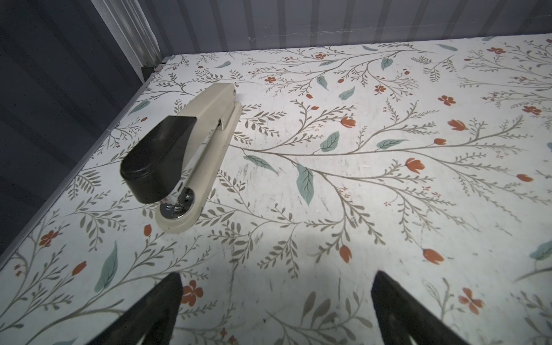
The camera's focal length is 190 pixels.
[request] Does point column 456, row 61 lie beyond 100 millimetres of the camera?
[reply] yes
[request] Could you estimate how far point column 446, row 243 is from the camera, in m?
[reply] 0.133 metres
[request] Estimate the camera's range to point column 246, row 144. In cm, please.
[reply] 20.3 centimetres
